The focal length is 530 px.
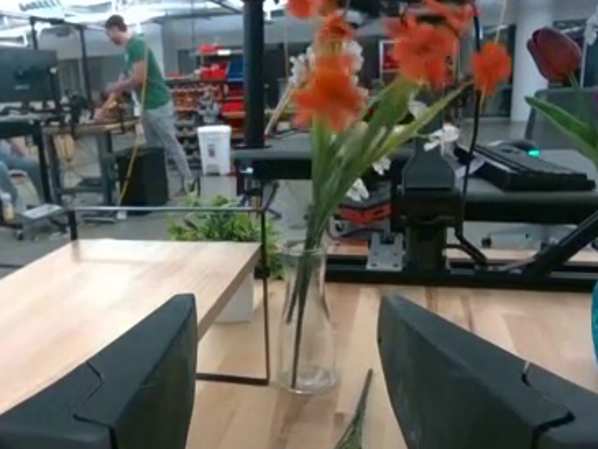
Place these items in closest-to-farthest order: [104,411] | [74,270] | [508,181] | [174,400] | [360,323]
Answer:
[104,411] < [174,400] < [74,270] < [360,323] < [508,181]

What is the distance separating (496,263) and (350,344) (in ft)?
1.100

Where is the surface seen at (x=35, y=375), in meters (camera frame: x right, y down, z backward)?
(-0.140, 0.081, -0.269)

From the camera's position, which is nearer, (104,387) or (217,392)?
(104,387)

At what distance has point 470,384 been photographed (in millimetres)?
74

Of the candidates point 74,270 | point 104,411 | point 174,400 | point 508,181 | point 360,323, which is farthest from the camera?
point 508,181

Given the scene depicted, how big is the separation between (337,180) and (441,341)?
381 millimetres

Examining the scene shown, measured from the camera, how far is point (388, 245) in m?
0.858

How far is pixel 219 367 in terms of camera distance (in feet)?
1.781

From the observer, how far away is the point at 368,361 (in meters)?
0.561

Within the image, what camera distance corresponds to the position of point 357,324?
0.642m

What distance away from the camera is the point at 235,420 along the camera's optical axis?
0.465 m

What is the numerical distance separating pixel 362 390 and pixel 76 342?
0.293 meters

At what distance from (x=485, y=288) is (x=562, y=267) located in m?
0.120

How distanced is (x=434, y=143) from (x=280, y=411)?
434mm

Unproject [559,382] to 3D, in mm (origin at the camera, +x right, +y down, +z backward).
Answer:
(33, 20, -72)

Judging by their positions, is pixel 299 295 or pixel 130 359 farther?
pixel 299 295

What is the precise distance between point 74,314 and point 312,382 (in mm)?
260

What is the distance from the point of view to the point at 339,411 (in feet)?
1.569

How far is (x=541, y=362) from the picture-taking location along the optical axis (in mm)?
581

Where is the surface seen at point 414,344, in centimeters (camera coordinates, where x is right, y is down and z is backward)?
(1.9, 2.0, -9.0)

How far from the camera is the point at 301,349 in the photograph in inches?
20.66
